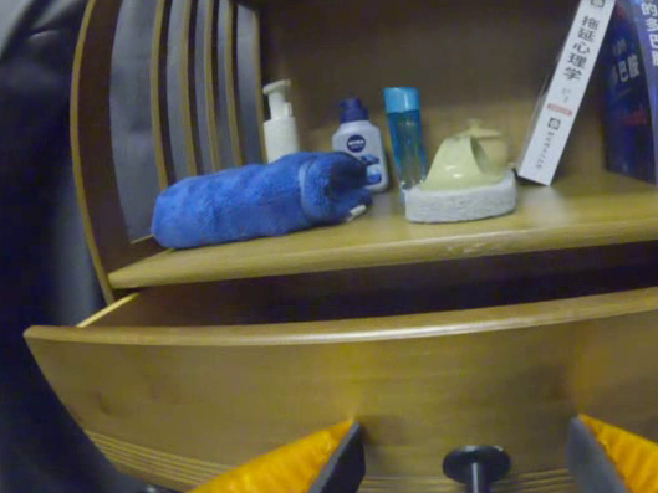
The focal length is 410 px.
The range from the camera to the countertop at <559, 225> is 7.3 inches.
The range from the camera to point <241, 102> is 20.1 inches.
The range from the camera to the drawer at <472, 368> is 4.8 inches.
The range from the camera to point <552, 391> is 4.6 inches.
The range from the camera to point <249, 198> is 11.6 inches.
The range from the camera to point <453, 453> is 5.1 inches.
